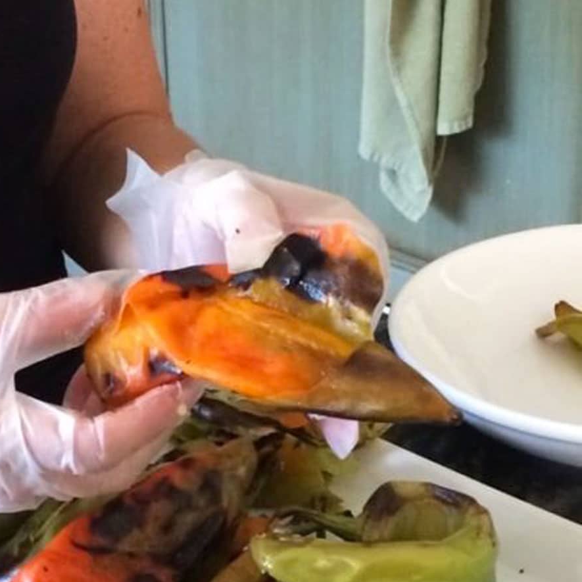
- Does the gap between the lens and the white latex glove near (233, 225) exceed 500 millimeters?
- yes
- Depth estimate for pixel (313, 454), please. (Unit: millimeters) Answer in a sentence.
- From the lens, pixel (313, 454) is about 1053 millimeters away.
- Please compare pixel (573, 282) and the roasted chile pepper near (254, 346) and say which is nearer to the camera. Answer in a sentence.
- Of the two, pixel (573, 282) and the roasted chile pepper near (254, 346), the one nearest the camera is the roasted chile pepper near (254, 346).
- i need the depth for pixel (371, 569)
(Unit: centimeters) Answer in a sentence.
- In this image, the depth of pixel (371, 569) is roughly 93.7 centimeters.
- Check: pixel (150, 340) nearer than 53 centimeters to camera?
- no
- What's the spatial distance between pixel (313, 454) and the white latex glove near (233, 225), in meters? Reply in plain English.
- Straight-line distance, pixel (313, 454) to the white latex glove near (233, 225): 0.113 meters.
